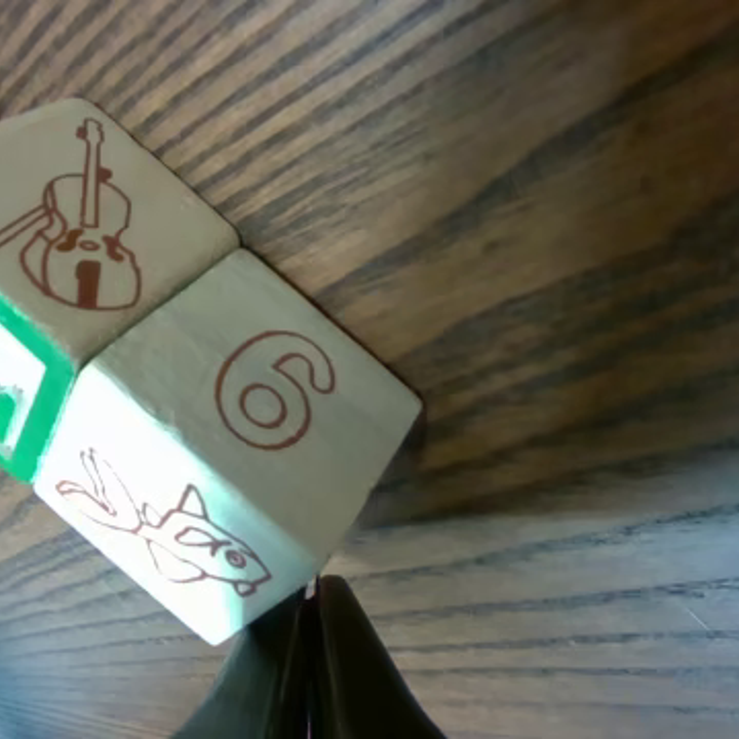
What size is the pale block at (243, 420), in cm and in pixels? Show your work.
Actual span ~ 4.1 cm
Edge pixels: (118, 566), (328, 321)
Span in pixels = sqrt((328 - 118)**2 + (566 - 321)**2) = 323 px
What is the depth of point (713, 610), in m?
0.083
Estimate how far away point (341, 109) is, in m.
0.072
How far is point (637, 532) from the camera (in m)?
0.082
